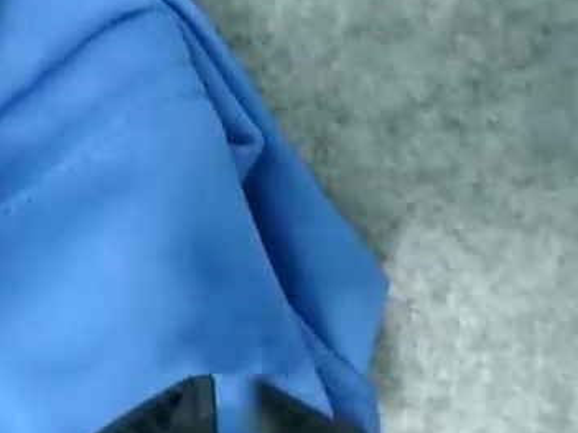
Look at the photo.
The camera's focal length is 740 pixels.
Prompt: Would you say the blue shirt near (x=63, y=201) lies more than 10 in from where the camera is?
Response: No.

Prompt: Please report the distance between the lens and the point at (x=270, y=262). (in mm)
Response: 137 mm.

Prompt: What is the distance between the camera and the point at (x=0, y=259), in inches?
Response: 5.4 in.

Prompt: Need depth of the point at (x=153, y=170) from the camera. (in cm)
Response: 12.9 cm.

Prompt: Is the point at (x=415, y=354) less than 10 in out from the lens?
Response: Yes.

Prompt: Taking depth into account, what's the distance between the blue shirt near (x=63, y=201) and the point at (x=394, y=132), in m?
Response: 0.068 m.

